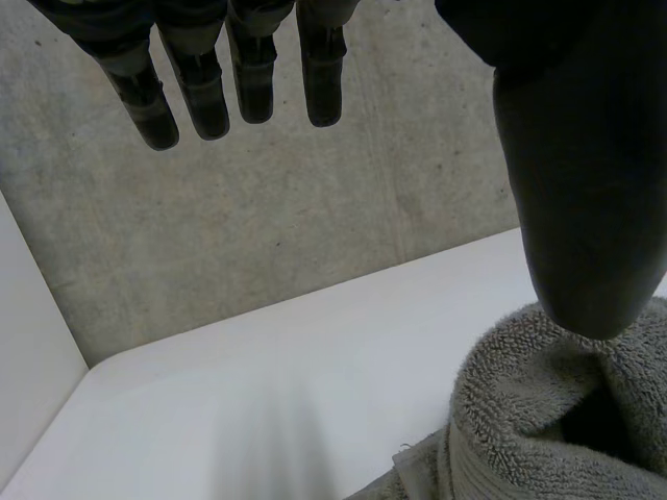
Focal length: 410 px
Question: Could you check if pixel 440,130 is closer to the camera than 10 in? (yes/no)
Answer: No

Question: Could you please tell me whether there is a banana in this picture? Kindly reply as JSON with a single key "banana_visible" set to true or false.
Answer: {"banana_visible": false}

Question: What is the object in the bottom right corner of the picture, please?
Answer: A gray towel

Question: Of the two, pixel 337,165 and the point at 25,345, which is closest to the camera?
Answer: The point at 25,345

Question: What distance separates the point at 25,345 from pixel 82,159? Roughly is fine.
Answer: ~11 in

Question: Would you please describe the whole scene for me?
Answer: Black robotic fingers reach in from the top of the view, with a thicker dark digit on the right just by a bunched gray towel. The towel rests on a smooth, glossy white surface that shows a faint reflection of the fingers. Beyond the white surface is a plain, mottled gray area that looks like concrete.

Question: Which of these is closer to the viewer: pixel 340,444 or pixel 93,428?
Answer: Pixel 340,444

